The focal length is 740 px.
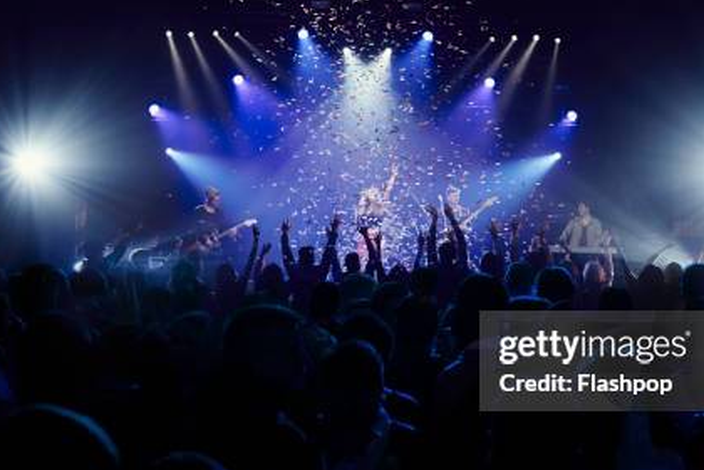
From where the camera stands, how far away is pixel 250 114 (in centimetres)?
1874

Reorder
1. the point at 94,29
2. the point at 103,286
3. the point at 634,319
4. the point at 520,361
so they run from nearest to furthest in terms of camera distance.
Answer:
the point at 520,361 → the point at 634,319 → the point at 103,286 → the point at 94,29

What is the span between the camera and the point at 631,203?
1776cm

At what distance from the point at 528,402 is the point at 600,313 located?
6.10ft

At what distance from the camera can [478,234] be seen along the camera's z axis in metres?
17.5

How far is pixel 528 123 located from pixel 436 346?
49.0ft

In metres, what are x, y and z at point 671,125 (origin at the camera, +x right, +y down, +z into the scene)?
(7.47, -2.57, 16.99)

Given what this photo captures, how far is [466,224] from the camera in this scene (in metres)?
15.6

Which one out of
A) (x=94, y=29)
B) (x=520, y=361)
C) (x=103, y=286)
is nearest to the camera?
(x=520, y=361)

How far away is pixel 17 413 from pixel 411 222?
54.6ft

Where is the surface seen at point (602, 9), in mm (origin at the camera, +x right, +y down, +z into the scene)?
(5570, -5008, 16246)

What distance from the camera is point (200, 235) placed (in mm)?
13634

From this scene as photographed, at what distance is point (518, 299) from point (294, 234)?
48.9ft

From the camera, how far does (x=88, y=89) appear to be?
16.9 metres

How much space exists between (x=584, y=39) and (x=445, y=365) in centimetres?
1487

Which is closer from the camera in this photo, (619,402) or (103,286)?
(619,402)

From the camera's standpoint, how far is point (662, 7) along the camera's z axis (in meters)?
16.0

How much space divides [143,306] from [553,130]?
15380mm

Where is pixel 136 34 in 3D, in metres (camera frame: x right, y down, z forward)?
(-4.76, -4.44, 16.70)

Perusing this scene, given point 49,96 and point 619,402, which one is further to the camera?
point 49,96

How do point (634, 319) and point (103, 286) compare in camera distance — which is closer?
point (634, 319)

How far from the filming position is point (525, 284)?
18.1ft

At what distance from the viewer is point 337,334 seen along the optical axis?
3.74 metres
